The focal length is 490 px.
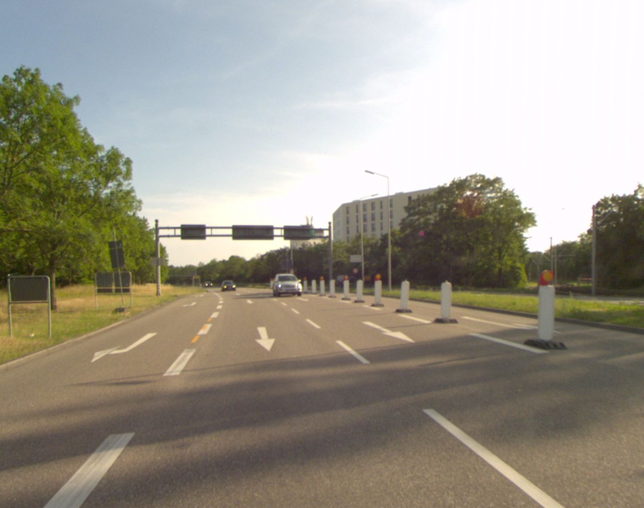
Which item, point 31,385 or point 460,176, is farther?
point 460,176

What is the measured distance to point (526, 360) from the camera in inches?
334

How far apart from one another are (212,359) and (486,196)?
1948 inches

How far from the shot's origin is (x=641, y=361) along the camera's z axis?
26.2 feet

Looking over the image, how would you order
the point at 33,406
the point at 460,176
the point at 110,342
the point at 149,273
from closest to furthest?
the point at 33,406
the point at 110,342
the point at 460,176
the point at 149,273

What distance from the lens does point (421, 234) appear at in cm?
5183

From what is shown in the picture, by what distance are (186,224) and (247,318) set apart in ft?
104

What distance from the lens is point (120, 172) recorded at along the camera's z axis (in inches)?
1012

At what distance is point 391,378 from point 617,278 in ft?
156

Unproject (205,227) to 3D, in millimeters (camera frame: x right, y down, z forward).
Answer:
(-11561, -2502, 48976)

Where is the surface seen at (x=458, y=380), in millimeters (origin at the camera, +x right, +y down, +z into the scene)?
(2085, 1932, 7237)

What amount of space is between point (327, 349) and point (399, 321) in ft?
19.4

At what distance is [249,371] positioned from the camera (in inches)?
339

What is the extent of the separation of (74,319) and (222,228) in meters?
28.9

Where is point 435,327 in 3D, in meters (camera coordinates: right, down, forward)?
(3.35, 2.18, 14.08)

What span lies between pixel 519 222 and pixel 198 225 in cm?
3303

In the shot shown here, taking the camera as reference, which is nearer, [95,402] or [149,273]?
[95,402]

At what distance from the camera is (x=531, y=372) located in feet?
24.6

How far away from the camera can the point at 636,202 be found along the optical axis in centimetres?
4783

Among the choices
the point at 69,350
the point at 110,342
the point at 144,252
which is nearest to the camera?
the point at 69,350

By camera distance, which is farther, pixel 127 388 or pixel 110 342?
pixel 110 342

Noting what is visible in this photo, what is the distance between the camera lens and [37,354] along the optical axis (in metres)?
11.1

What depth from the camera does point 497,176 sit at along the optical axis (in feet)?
178
